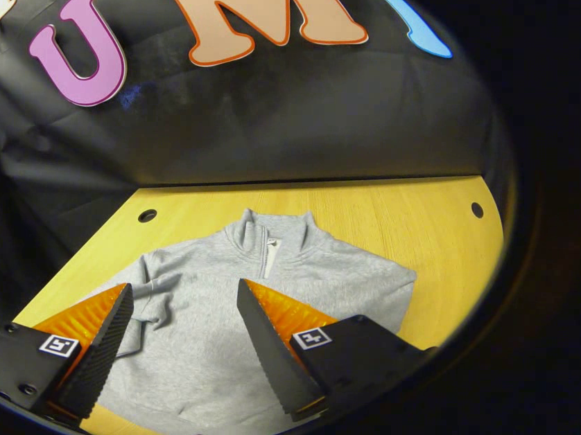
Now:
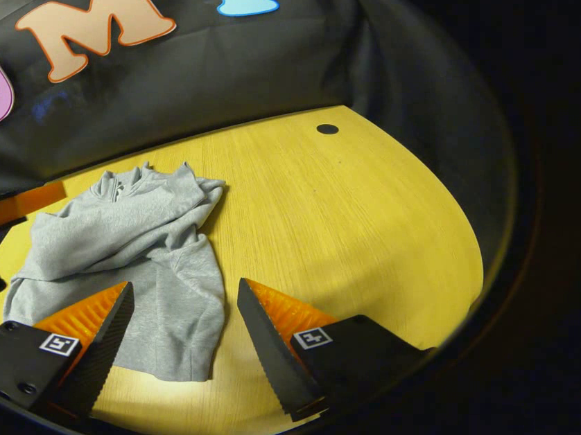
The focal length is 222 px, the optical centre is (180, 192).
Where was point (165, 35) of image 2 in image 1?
[356, 45]
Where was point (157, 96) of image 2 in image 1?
[336, 122]
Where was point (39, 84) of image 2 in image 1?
[168, 63]
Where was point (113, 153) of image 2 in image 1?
[253, 179]
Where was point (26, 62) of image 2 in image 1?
[150, 28]
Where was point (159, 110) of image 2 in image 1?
[333, 140]
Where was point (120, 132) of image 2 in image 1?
[274, 156]
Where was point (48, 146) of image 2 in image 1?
[162, 150]
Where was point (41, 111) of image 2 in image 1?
[163, 102]
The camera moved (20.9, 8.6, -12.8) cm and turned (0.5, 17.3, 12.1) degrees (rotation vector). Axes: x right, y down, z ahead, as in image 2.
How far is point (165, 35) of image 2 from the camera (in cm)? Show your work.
In image 1: (356, 45)
Lens distortion: too large to triangulate
Depth: about 41.9 cm
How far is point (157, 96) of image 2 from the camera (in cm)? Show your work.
In image 1: (336, 122)
Lens distortion: too large to triangulate
Depth: about 52.2 cm
